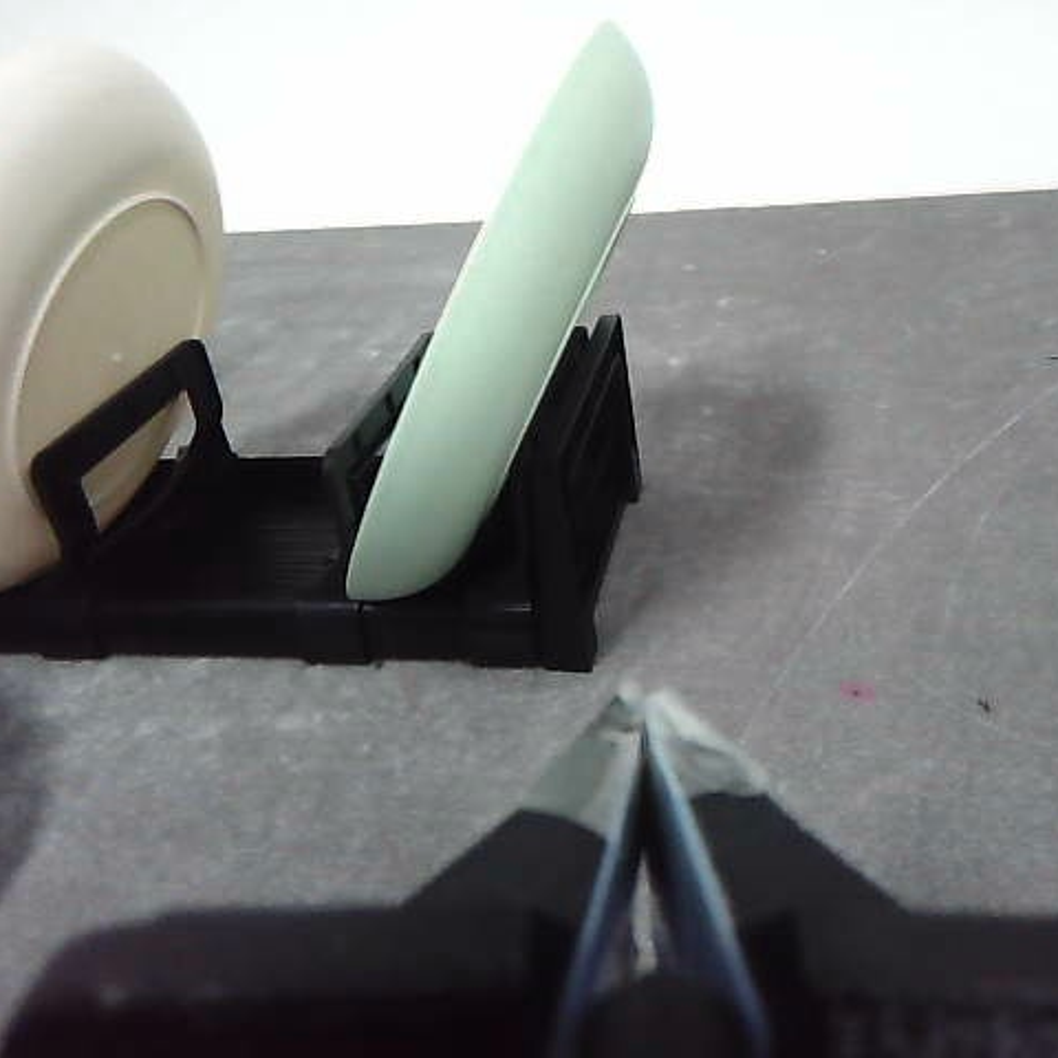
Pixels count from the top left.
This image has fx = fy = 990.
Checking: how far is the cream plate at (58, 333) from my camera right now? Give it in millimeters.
308 millimeters
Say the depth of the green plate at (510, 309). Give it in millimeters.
242 millimeters
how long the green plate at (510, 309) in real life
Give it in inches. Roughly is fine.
7 inches
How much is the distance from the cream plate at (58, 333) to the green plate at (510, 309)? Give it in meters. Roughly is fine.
0.16 meters
